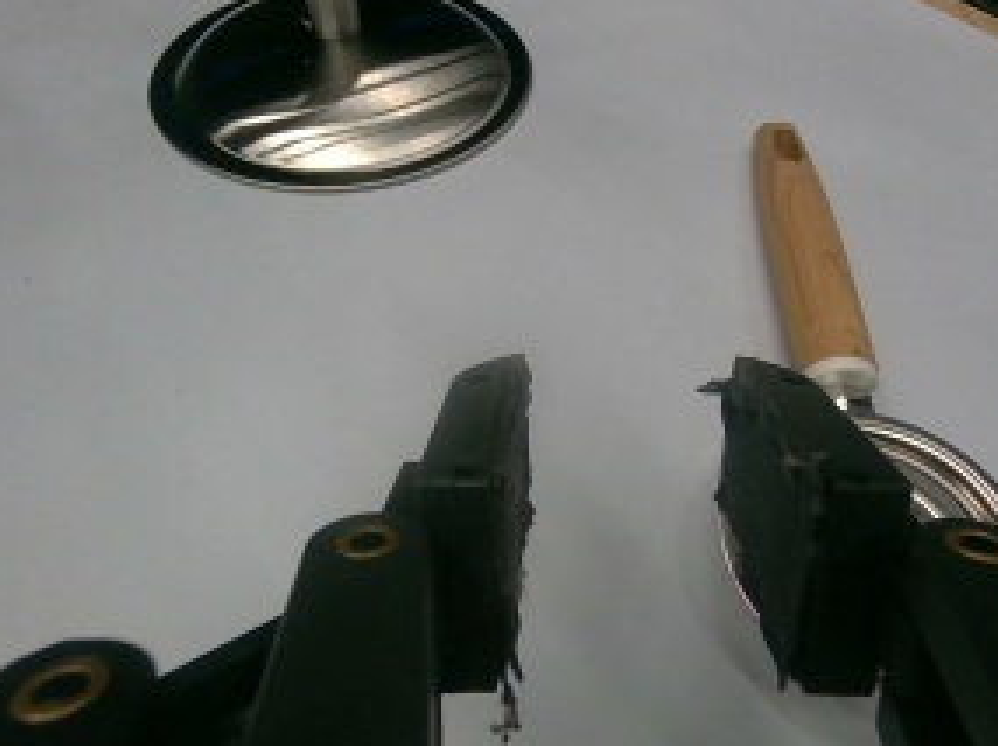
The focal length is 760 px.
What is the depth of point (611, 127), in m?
0.289
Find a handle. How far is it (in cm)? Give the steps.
Location: (807, 267)
Opposite edges: (772, 271), (846, 253)
Size in pixels = √((846 - 772)² + (271 - 253)²) = 76 px
Real size ≈ 2.2 cm
Depth = focal length × real size / size in pixels = 760 × 2.2 / 76 = 22.0 cm
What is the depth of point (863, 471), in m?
0.075
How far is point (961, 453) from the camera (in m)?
0.193
